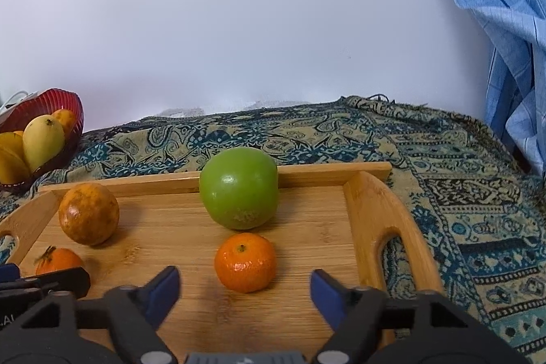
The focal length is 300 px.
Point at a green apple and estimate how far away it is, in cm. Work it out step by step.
Pixel: (239, 181)
Endpoints: (199, 188), (278, 188)
Size in pixels = 278 − 199 = 79 px
Actual size ≈ 5.5 cm
Depth = focal length × actual size ÷ size in pixels = 300 × 5.5 ÷ 79 = 20.9 cm
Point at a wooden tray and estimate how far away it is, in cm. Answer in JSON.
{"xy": [336, 219], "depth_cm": 22.0}
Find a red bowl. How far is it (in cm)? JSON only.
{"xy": [51, 100], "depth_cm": 47.1}
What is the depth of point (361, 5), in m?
0.420
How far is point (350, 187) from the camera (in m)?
0.238
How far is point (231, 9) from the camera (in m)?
0.460
